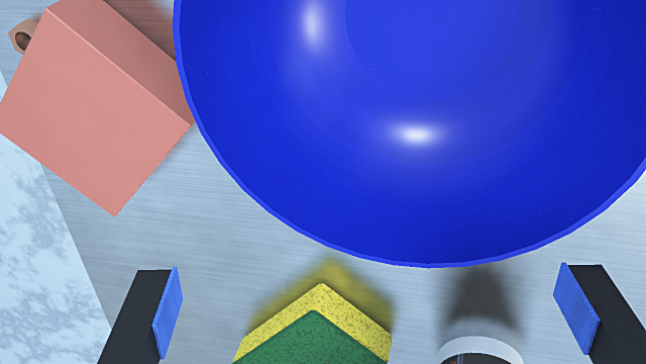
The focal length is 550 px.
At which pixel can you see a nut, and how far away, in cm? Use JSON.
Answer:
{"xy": [21, 35], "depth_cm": 33.5}

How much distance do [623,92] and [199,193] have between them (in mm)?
266

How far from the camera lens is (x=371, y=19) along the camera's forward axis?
0.279 m

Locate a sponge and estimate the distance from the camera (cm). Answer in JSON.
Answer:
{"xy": [317, 334], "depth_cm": 39.1}

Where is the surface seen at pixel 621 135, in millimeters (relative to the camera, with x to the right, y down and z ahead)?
(124, -19, 227)

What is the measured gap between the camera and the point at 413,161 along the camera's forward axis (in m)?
0.299

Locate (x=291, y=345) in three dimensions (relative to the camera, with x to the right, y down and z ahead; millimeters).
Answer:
(-24, 121, 406)

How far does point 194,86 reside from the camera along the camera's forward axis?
24.3 cm

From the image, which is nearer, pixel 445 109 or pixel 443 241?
pixel 443 241

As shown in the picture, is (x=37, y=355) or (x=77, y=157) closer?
(x=77, y=157)

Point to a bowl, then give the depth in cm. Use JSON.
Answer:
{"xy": [421, 117], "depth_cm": 30.0}

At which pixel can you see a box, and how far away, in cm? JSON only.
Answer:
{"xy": [95, 101], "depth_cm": 30.8}

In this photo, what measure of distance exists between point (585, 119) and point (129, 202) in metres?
0.309

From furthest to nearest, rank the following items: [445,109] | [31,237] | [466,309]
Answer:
[31,237] → [466,309] → [445,109]

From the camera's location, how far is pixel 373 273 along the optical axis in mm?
389

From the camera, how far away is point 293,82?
28.9 centimetres

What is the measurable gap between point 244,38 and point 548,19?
0.467ft

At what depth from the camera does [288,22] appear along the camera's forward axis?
276mm

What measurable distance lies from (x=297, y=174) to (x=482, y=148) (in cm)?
9.8

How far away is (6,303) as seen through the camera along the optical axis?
5.984 ft

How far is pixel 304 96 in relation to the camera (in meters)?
0.293
